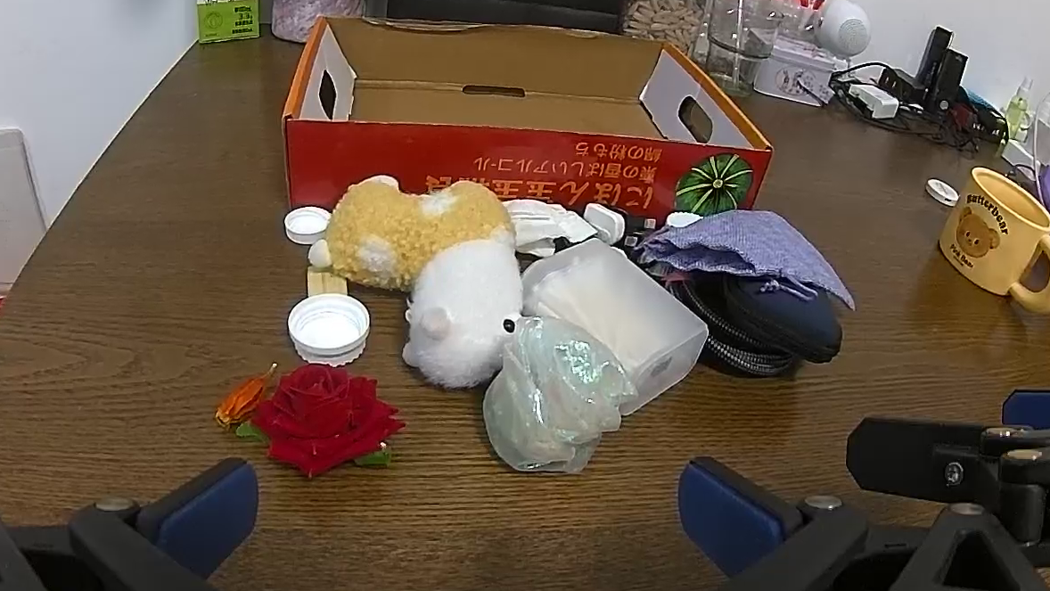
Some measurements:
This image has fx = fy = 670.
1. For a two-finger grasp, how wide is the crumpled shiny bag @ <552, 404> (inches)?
Around 2.2 in
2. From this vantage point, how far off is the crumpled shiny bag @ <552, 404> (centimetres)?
Around 26.6 cm
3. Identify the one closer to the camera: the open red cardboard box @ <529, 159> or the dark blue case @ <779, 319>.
The dark blue case
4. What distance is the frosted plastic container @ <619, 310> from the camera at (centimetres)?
Around 33.0 cm
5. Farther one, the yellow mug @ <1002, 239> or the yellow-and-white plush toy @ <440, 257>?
The yellow mug
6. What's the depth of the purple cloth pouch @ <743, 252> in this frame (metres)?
Around 0.324 m
